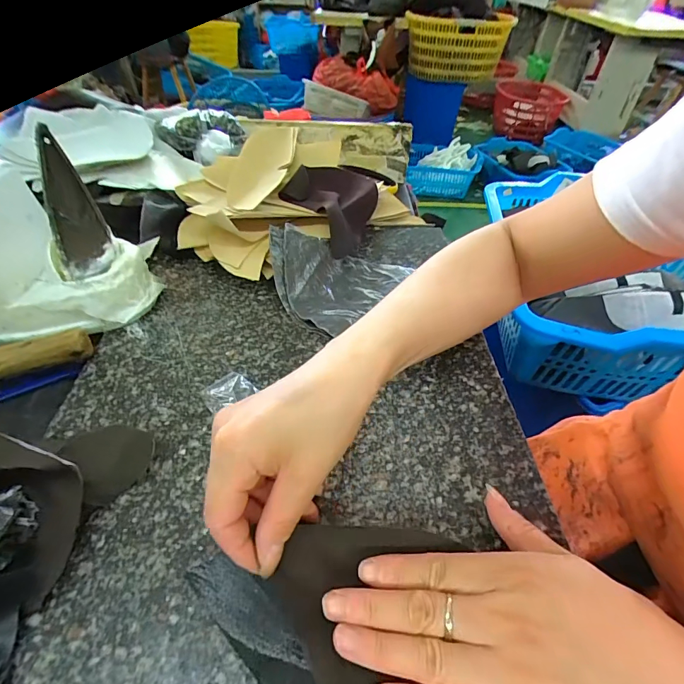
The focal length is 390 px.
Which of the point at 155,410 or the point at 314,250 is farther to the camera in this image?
the point at 314,250

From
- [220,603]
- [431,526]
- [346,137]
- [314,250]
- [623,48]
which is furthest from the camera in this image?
[623,48]

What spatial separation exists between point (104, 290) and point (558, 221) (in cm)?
37.3

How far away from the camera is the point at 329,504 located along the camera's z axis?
9.98 inches

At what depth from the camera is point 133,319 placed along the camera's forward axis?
0.356 metres

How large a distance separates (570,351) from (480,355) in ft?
1.097

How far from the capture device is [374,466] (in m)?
0.273

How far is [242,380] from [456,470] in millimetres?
175

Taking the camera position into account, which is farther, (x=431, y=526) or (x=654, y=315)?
(x=654, y=315)

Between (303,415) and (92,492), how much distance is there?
0.147 m

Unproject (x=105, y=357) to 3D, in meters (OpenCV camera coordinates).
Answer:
(-0.199, 0.013, 0.331)

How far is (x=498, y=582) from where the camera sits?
20.0 centimetres

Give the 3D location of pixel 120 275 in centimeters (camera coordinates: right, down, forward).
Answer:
(-19.0, -5.7, 33.8)

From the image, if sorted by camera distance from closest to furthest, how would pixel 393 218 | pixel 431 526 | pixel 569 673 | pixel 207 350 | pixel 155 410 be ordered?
pixel 569 673 < pixel 431 526 < pixel 155 410 < pixel 207 350 < pixel 393 218

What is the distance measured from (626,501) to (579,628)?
0.148 metres

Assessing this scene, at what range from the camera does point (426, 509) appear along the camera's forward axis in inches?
9.99

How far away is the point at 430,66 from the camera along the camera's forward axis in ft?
5.381

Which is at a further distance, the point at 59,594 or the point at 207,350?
the point at 207,350

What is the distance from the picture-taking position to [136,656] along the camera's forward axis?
0.196m

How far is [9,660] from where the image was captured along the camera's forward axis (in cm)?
18.6

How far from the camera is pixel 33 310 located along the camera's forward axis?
0.323 meters

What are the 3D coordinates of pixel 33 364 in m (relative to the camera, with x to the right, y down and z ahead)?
(-0.243, 0.018, 0.310)

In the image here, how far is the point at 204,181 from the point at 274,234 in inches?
5.50
